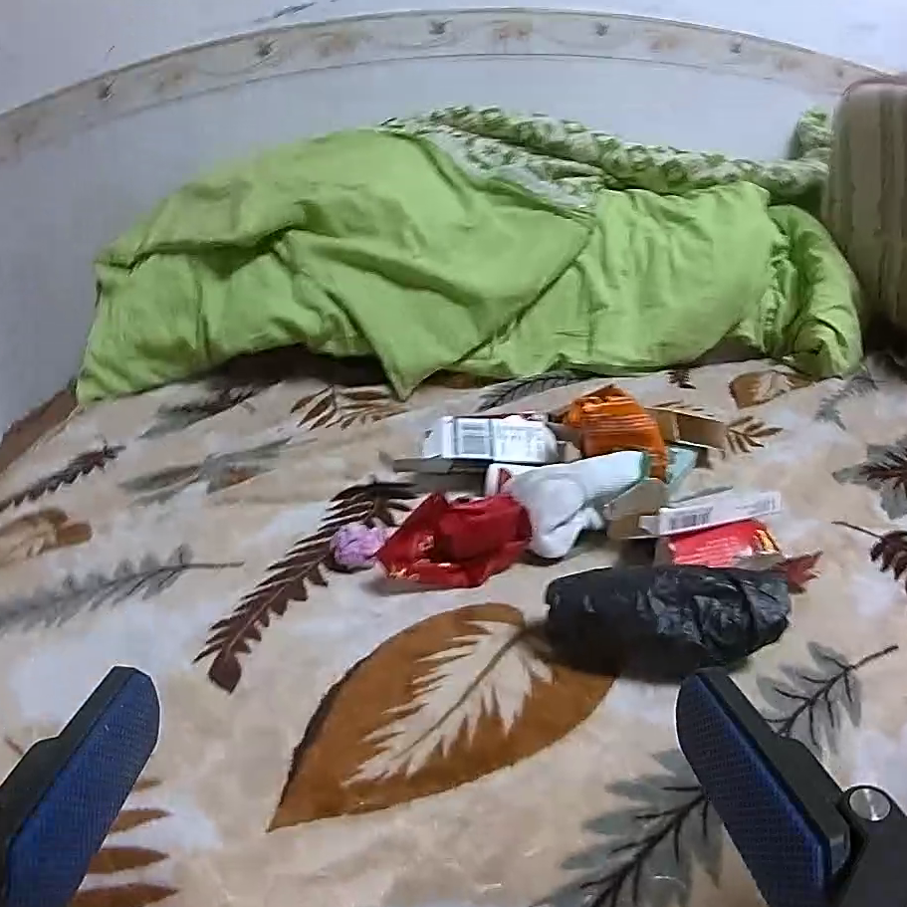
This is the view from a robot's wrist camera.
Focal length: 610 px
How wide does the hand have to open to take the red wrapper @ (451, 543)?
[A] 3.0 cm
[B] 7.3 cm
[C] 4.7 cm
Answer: C
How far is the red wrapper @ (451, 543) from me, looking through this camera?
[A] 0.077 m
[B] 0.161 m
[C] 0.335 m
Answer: C
